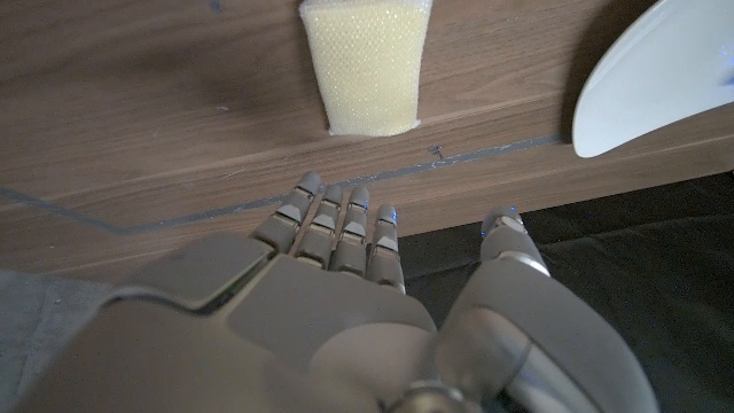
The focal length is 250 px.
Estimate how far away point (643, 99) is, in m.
0.265
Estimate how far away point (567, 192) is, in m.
0.490
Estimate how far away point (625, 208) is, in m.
0.536
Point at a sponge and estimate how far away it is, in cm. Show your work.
Location: (366, 67)
Endpoints: (314, 68), (420, 68)
Size in the image = 420 - 314 = 106 px
True size ≈ 7.0 cm
Distance from the camera = focal length · true size / size in the image = 250 · 7.0 / 106 = 16.5 cm
